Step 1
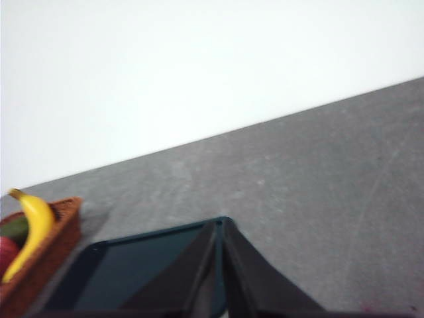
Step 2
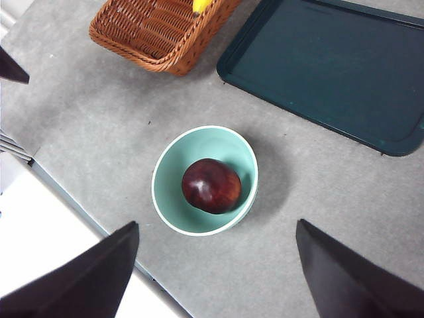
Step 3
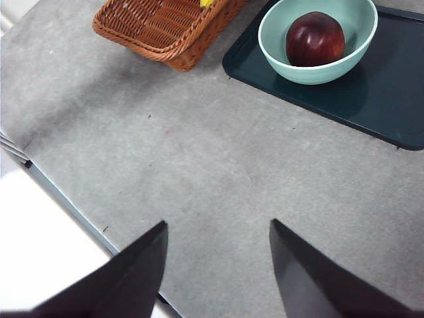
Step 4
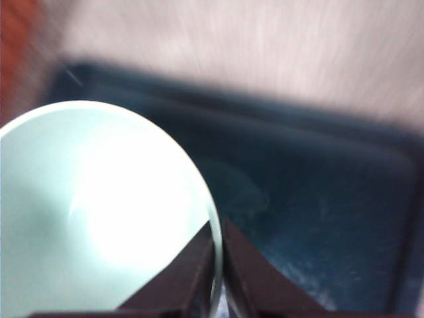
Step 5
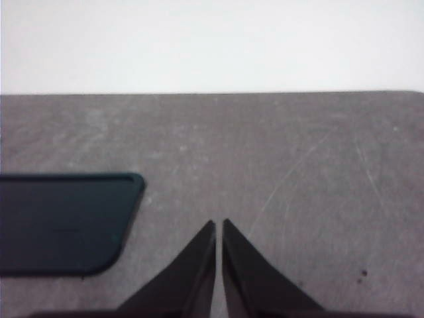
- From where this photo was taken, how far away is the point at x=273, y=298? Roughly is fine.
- 70 mm.
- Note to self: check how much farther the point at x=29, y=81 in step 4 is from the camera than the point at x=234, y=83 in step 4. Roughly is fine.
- 42 mm.
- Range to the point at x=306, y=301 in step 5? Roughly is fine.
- 69 mm.
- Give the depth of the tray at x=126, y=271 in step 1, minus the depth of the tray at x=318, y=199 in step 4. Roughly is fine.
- 248 mm.
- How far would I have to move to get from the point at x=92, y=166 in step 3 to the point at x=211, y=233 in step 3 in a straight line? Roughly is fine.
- 201 mm.
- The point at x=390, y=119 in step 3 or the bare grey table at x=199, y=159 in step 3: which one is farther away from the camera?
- The bare grey table at x=199, y=159 in step 3.
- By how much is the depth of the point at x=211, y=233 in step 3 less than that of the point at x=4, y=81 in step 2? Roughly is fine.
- 293 mm.
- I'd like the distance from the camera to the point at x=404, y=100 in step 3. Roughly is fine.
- 308 mm.
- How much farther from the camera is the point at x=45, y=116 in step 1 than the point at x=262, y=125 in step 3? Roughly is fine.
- 436 mm.
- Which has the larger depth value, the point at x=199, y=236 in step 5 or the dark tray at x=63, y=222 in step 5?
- The dark tray at x=63, y=222 in step 5.
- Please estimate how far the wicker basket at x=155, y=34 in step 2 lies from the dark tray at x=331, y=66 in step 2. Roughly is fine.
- 281 mm.
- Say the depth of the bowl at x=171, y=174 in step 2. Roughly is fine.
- 360 mm.
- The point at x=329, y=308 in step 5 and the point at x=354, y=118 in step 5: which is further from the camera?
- The point at x=354, y=118 in step 5.
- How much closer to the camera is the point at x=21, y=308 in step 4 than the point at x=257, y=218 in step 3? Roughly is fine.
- 168 mm.
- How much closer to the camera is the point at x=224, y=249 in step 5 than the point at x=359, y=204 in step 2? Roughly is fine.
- 198 mm.
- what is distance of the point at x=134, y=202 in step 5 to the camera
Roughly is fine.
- 358 mm.
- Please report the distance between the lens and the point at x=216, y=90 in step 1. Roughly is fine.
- 701 mm.
